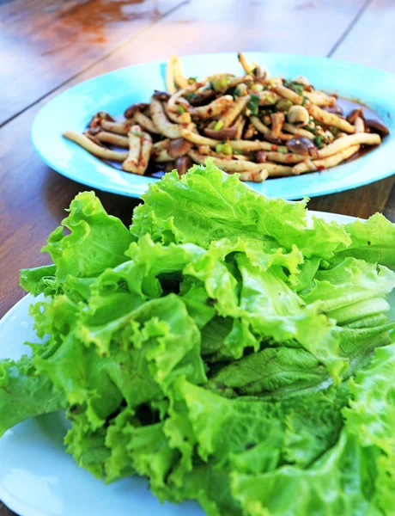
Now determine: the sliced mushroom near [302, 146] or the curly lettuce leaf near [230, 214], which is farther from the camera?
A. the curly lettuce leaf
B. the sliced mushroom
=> B. the sliced mushroom
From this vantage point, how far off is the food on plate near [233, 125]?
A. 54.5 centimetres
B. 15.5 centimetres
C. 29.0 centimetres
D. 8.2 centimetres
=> A. 54.5 centimetres
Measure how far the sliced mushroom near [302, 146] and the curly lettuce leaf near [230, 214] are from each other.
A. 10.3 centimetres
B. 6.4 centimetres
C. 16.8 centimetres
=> C. 16.8 centimetres
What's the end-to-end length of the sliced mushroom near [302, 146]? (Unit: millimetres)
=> 21 millimetres.
